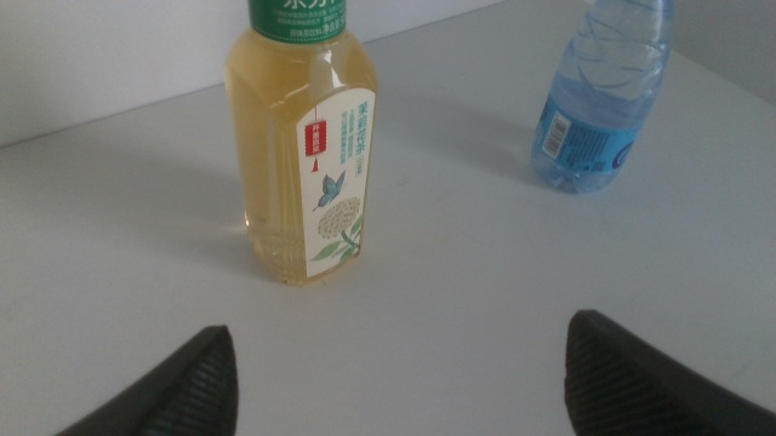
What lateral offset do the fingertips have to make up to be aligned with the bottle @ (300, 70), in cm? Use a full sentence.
The lateral offset of the bottle @ (300, 70) from the gripper fingertips is 4.0 cm left.

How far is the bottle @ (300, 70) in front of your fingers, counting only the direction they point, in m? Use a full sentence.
In the pointing direction, the distance still to close between the jaws and the bottle @ (300, 70) is 0.130 m.

